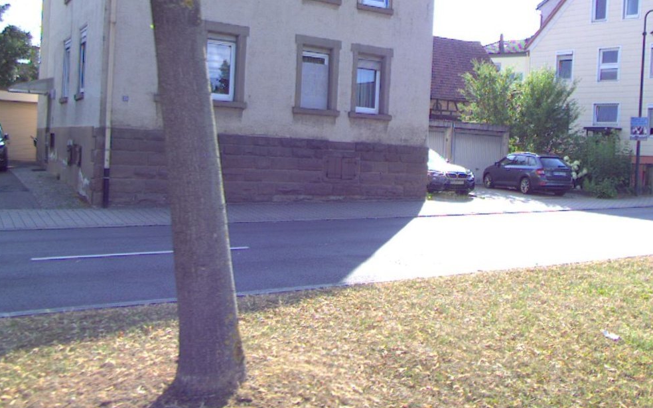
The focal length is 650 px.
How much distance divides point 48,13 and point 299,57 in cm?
947

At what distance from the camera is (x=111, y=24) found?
1418cm

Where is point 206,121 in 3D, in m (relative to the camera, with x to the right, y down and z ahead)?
(-0.60, -0.39, 3.21)

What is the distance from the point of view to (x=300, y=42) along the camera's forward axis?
55.2 ft

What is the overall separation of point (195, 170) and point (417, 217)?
1167 cm

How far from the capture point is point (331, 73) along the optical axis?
1717cm

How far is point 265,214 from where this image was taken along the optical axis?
14.3 meters

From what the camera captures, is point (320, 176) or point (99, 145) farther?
point (320, 176)

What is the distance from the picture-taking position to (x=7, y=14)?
3921 cm

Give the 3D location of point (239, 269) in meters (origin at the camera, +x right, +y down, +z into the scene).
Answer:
(-1.03, 0.73, 7.83)

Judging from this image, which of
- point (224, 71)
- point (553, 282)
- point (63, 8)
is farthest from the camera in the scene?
point (63, 8)

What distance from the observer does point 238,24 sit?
617 inches

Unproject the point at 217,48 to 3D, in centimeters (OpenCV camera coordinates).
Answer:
(-271, -371, 1600)

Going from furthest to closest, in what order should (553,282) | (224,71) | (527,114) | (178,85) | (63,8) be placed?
(527,114) > (63,8) > (224,71) > (553,282) > (178,85)

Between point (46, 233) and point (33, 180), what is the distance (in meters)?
7.42

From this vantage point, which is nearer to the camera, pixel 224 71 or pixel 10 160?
pixel 224 71

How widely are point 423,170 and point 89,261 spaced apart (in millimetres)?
12504

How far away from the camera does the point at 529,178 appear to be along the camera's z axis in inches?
921

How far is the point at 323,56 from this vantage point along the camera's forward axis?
56.4 ft

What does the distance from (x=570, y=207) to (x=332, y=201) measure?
692cm

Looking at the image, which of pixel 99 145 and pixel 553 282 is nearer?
pixel 553 282

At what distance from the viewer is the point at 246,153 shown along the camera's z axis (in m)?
16.1

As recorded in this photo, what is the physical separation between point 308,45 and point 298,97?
4.43 ft
